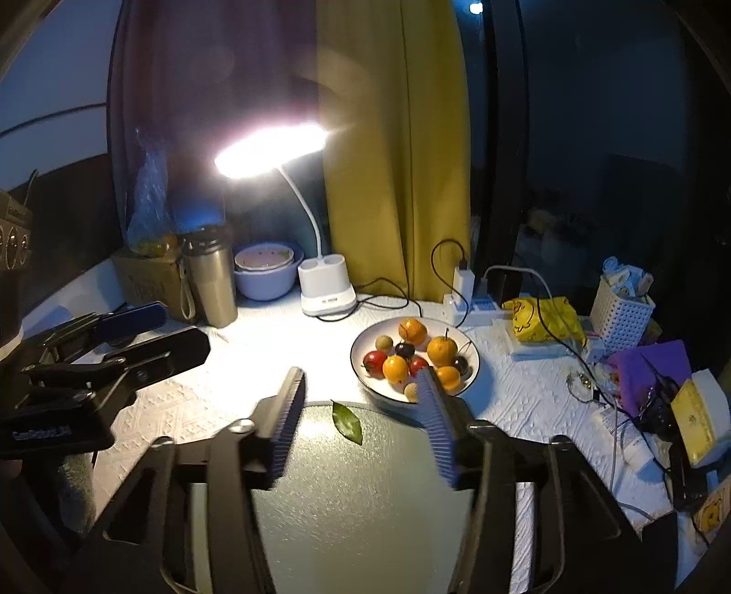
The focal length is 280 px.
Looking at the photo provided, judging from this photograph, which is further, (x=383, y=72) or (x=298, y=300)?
(x=298, y=300)

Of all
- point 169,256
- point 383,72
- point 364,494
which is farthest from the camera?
point 169,256

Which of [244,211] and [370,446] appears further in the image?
[244,211]

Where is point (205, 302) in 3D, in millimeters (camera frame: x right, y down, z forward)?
(-267, 4, 431)

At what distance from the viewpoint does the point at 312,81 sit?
0.375 m

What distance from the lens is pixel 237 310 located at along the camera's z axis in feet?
1.612

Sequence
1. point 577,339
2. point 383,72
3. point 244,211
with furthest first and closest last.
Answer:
point 244,211
point 577,339
point 383,72

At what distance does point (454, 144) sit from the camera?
0.353 metres

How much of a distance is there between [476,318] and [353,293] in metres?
0.231

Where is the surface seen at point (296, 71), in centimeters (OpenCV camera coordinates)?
(-11.7, -40.8, 37.2)

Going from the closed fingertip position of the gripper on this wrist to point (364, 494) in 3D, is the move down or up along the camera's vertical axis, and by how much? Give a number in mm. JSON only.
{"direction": "down", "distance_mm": 154}

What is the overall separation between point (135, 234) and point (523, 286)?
0.727 m

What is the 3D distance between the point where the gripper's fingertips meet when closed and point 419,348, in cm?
30.0

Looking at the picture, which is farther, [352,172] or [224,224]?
[224,224]

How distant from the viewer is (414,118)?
14.36 inches

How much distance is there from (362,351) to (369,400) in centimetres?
8.0

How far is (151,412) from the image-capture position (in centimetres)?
28.8

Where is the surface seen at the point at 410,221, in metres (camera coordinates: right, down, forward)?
(0.085, -0.137, 0.475)

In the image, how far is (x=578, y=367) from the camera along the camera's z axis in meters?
0.343

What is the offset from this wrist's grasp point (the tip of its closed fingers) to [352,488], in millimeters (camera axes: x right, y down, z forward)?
(-10, 150, 105)

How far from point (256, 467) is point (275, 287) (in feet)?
1.563

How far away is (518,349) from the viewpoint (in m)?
0.380

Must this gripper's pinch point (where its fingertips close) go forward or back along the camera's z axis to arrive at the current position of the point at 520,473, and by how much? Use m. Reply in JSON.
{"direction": "back", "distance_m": 0.073}

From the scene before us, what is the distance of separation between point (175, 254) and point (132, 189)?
21.9 cm

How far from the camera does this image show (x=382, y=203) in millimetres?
448

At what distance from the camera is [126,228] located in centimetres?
43.9

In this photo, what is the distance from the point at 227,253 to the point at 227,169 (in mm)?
142
